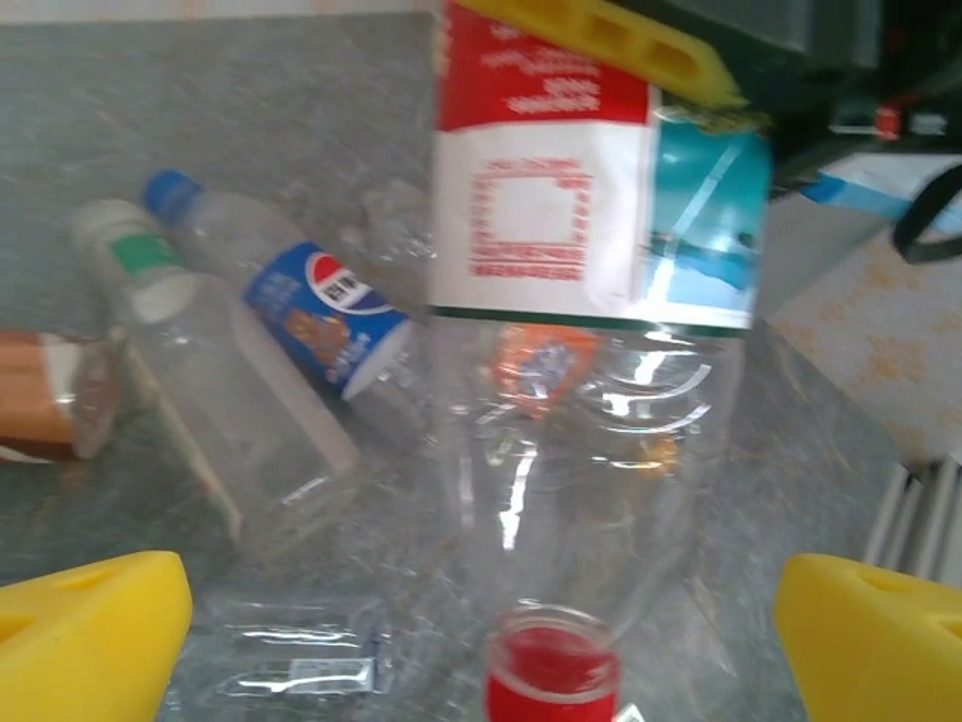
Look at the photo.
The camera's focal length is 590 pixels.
Prompt: If you kept only the pixel columns with index above width / 2, would the Pepsi bottle near [323, 324] still be visible?
A: no
B: yes
Response: A: no

Prompt: Would the Pepsi bottle near [323, 324] be in the half of this photo touching the neighbouring image if the neighbour went on the right?
A: no
B: yes
Response: A: no

Prompt: After applying np.flipud to the image, which would appear higher, the red-capped bottle near [586, 226] or the white-capped bottle near [181, 376]?
A: the white-capped bottle
B: the red-capped bottle
Response: A: the white-capped bottle

Prompt: To push the white-capped bottle near [181, 376] toward the red-capped bottle near [586, 226], which side of the white-capped bottle near [181, 376] does my hand go on, right or left, from the camera's view?
A: left
B: right
Response: A: left

Prompt: Sweeping upward from the bottom border of the picture, would the red-capped bottle near [586, 226] be reached after the white-capped bottle near [181, 376]?
A: no
B: yes
Response: B: yes

Prompt: After rotating the image a quarter turn to the left, would the red-capped bottle near [586, 226] sit above or below the white-capped bottle near [181, 376]?
A: above
B: below
Response: A: above

